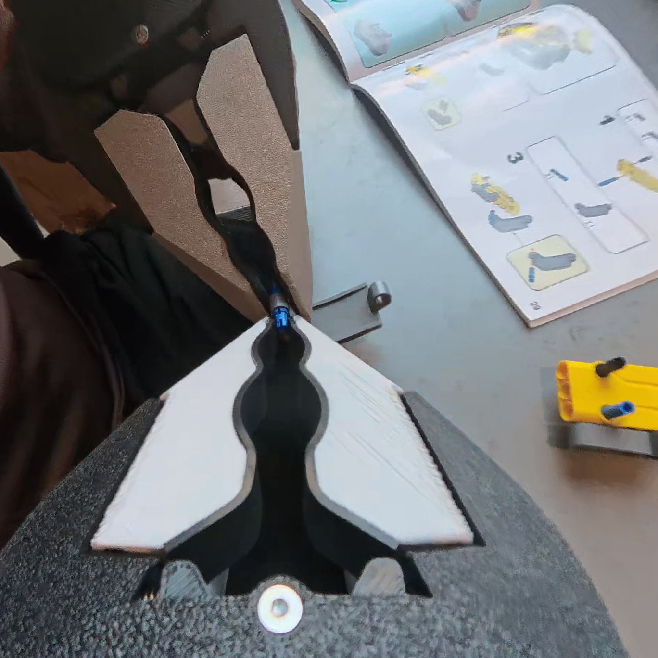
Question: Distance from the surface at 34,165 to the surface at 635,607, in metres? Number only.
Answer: 1.027

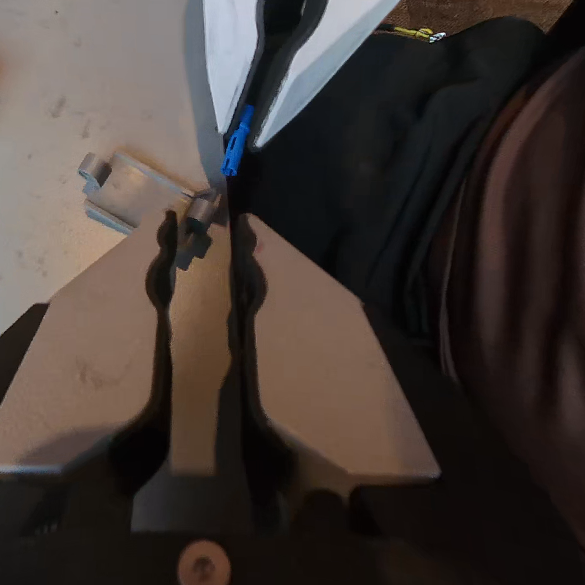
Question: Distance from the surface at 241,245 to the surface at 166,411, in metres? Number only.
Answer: 0.056

